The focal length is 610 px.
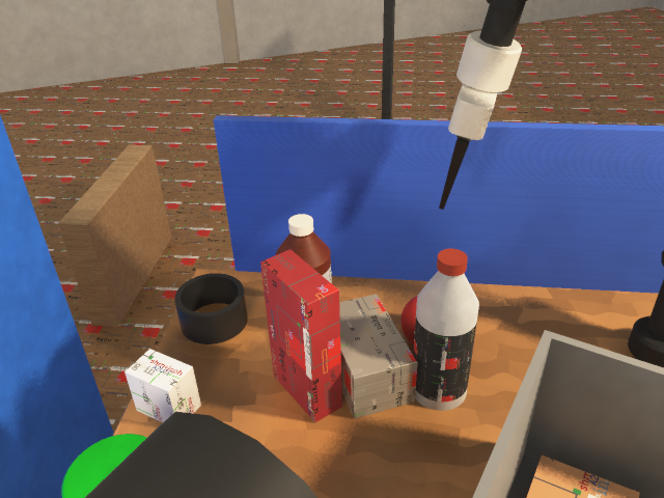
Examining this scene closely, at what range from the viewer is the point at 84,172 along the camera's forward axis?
100.69 inches

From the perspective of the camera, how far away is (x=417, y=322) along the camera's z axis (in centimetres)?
66.1

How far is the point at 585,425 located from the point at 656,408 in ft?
0.23

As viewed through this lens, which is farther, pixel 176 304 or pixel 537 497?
pixel 176 304

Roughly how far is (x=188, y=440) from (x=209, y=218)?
6.745 feet

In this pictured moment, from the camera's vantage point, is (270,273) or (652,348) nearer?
(270,273)

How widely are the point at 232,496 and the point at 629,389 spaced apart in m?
0.45

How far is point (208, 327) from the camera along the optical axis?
788 millimetres

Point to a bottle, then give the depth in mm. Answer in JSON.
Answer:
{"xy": [445, 333], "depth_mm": 637}

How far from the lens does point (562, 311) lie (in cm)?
83.8

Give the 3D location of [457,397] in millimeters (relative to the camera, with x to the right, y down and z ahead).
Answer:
(142, 169, 698)

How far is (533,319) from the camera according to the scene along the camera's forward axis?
2.716 ft

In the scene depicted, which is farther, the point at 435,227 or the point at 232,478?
the point at 435,227

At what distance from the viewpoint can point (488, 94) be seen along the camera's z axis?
757 millimetres

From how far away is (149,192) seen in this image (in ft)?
6.33

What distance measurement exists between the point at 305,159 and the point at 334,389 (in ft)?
1.56

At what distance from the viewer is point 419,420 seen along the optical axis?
69.4cm

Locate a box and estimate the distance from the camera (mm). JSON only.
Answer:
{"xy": [374, 359], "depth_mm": 682}

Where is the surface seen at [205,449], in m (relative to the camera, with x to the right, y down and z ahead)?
(-0.046, 0.073, 0.222)
